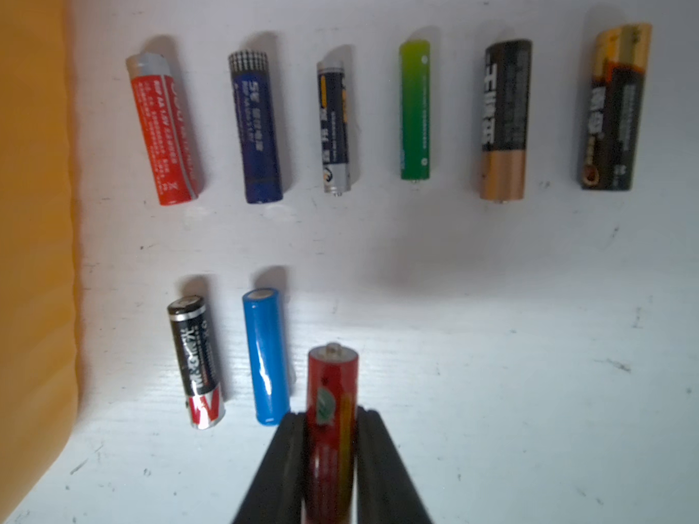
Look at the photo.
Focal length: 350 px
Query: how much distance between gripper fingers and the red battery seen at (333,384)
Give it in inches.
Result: 0.9
